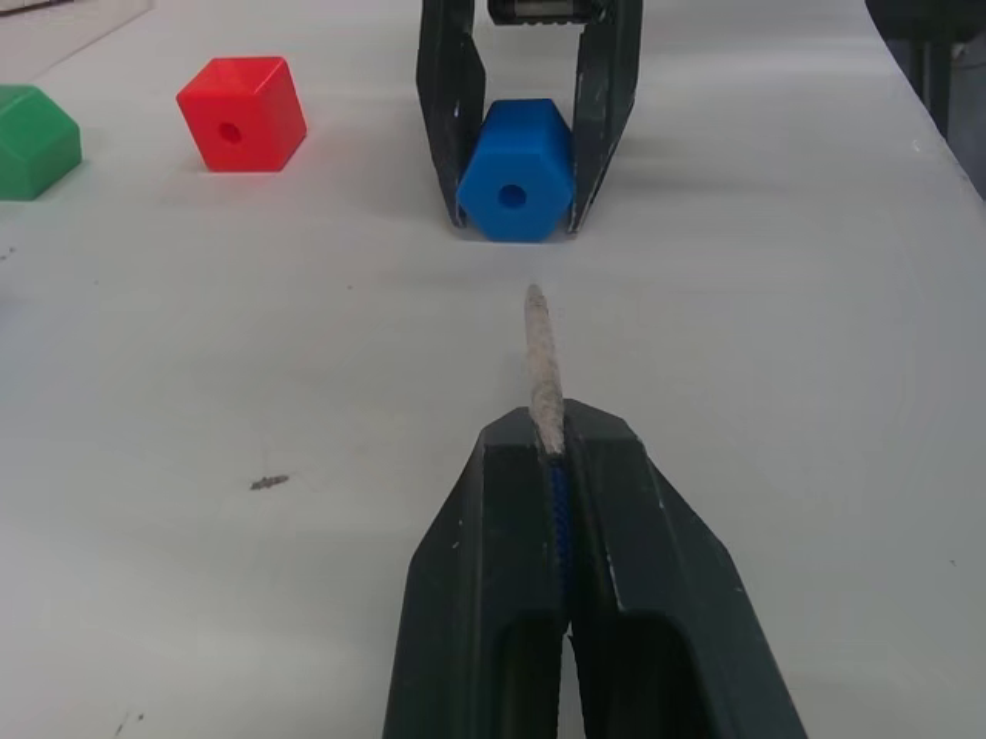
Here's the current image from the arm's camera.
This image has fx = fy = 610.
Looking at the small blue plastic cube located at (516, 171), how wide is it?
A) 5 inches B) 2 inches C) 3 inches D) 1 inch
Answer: D
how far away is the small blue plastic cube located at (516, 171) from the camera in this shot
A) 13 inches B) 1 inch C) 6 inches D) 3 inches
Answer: C
